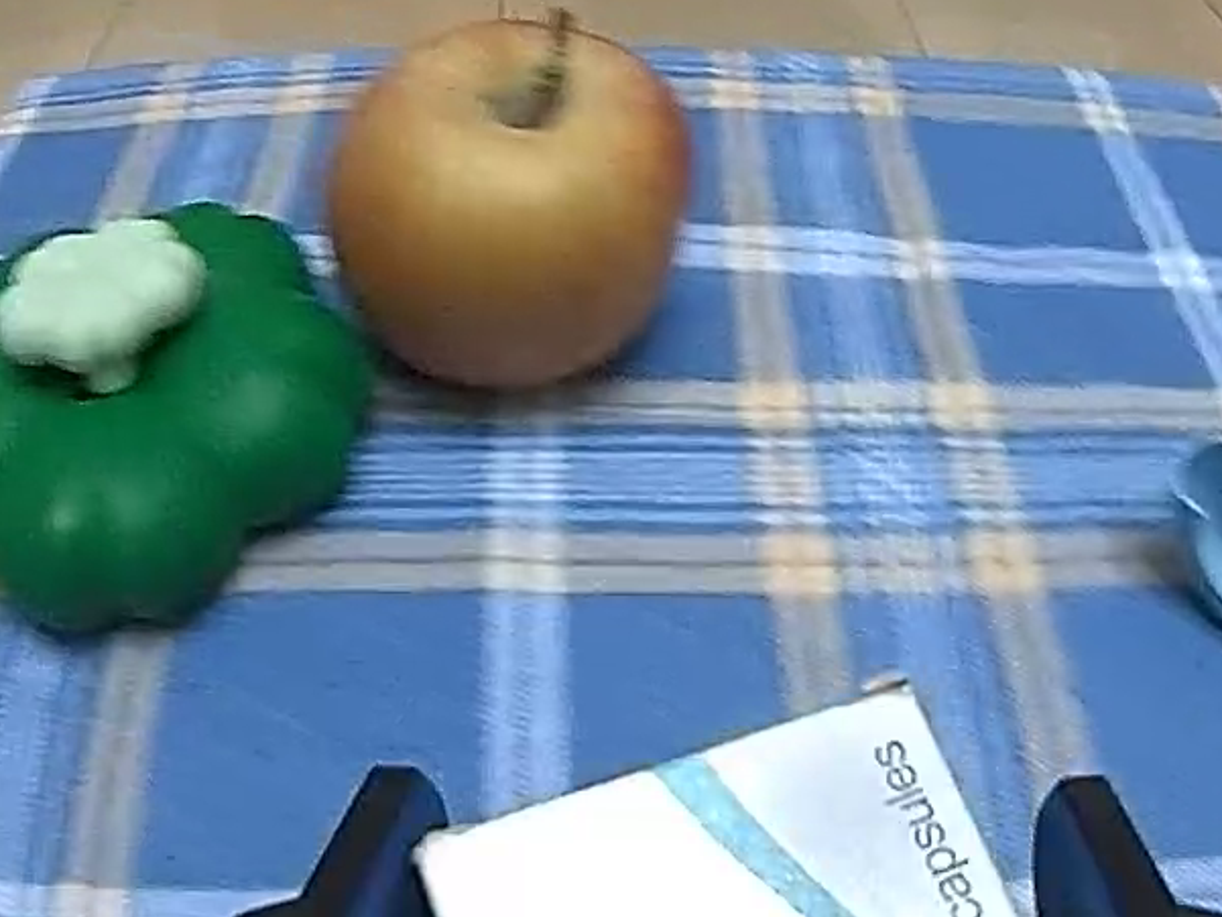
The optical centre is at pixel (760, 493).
### Along the camera axes (x right, y down, z forward), how far is the apple from the camera in each direction? Give signed values in millimeters.
(-41, -45, 201)

### Hey, could you tell me where the green clover-shaped toy sits relative to the gripper camera? Give me x, y, z in millimeters, with the axes defined as x right, y down, z forward.
(-105, -7, 188)

